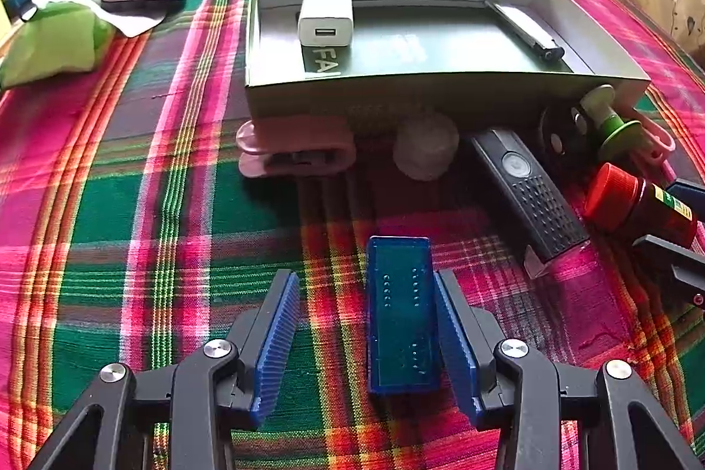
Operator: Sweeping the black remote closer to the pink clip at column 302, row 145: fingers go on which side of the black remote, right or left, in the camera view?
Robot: right
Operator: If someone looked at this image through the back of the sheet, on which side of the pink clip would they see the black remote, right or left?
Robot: left
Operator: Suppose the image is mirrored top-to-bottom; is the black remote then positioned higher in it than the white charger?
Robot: yes
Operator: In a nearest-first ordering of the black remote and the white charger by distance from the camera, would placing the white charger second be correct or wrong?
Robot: correct
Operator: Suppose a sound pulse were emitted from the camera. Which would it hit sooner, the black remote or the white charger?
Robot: the black remote
